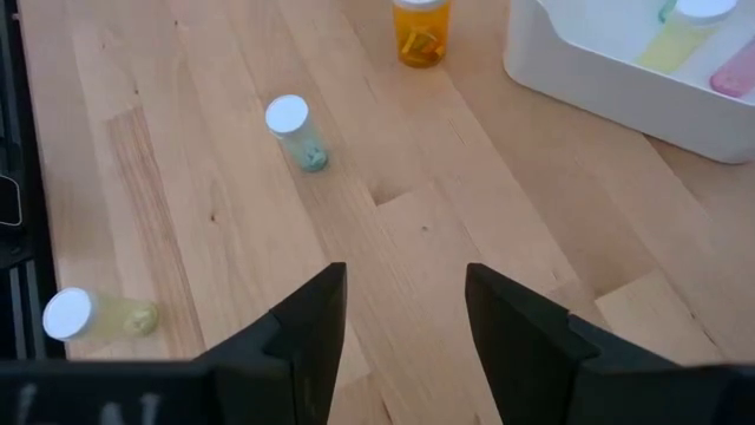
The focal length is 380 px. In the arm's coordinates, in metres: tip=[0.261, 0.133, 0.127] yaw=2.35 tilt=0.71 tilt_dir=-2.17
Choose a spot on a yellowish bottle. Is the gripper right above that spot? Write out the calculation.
Yellowish bottle: at (677, 33)
Going straight down, the gripper lands at: (429, 314)
Gap right in the picture: about 0.155 m
Gap up in the picture: about 0.156 m
Picture right, in the arm's axes = (cos(yaw), sin(yaw)) = (cos(2.35), sin(2.35)) = (-0.703, 0.711)
Picture up, in the arm's axes = (-sin(yaw), cos(yaw)) = (-0.711, -0.703)
Move = gap right * picture right + gap up * picture up = 0.155 * (-0.703, 0.711) + 0.156 * (-0.711, -0.703) = (-0.220, 0.001) m
Goal = tip + move = (0.261, 0.133) + (-0.220, 0.001) = (0.041, 0.134) m
Length of the move = sqrt((-0.220)^2 + 0.001^2) = 0.220 m
Lined up (within 0.02 m)? 0.220 >= 0.02, so no
